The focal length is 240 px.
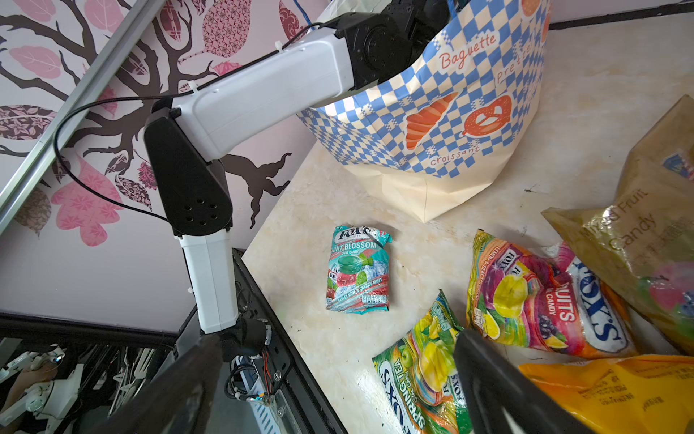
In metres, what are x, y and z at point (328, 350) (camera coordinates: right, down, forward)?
(-0.015, 0.233, 0.420)

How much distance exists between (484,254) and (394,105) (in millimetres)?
205

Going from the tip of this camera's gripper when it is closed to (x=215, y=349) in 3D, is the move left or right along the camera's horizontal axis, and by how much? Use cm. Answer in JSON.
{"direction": "left", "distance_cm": 4.5}

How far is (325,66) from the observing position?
255mm

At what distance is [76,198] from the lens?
510 millimetres

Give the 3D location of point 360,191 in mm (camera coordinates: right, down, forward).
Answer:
(51, -29, 533)

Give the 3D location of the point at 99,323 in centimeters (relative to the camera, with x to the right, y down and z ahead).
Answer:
(-59.1, 27.4, 60.7)

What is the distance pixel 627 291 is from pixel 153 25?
801mm

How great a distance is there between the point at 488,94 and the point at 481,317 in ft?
0.756

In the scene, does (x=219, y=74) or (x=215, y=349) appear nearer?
(x=215, y=349)

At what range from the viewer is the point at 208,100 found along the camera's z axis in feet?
0.760

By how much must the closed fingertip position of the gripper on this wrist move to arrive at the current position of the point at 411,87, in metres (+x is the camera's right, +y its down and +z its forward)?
(0.067, -0.148, 0.121)

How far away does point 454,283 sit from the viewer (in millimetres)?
349

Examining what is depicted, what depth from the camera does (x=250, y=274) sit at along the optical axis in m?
0.641

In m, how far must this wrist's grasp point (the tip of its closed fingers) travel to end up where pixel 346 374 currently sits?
0.352

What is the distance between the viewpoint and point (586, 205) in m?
0.300

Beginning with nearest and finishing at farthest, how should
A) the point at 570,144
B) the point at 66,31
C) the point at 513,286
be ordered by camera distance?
1. the point at 513,286
2. the point at 570,144
3. the point at 66,31

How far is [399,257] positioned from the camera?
416 millimetres

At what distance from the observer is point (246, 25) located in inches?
23.25

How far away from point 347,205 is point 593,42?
47.5cm

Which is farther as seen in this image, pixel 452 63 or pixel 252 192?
pixel 252 192

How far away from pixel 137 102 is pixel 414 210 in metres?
0.600

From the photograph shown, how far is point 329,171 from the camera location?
628mm

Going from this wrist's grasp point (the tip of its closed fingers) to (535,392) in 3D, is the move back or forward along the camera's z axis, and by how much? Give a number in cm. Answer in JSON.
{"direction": "back", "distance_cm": 3.2}

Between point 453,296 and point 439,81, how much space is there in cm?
26.7

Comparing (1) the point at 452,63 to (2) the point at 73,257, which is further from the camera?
(2) the point at 73,257

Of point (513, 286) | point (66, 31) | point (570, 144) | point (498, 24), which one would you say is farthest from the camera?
point (66, 31)
